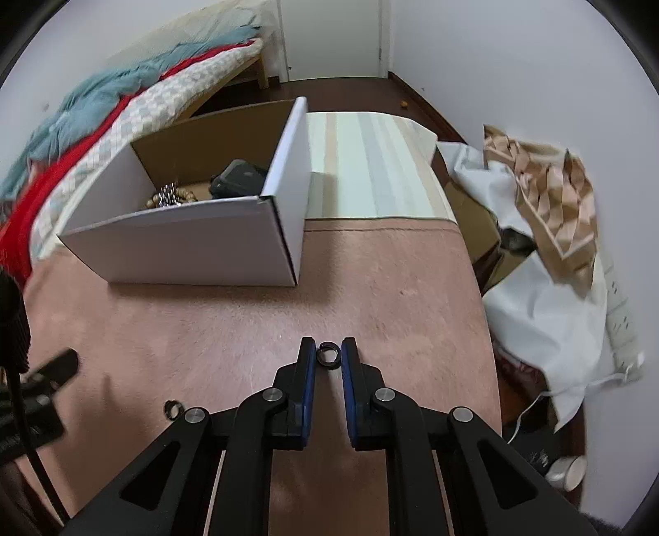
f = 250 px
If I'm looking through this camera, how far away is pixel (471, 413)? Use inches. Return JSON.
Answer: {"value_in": 2.4}
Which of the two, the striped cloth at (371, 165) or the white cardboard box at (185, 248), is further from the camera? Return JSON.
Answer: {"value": "striped cloth"}
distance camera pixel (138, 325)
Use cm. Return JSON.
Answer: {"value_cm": 14.2}
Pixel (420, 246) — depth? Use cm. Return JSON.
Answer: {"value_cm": 16.3}
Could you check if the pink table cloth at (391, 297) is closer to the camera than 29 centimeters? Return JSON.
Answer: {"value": true}
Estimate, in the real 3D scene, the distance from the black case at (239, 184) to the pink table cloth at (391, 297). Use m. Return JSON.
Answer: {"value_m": 0.103}
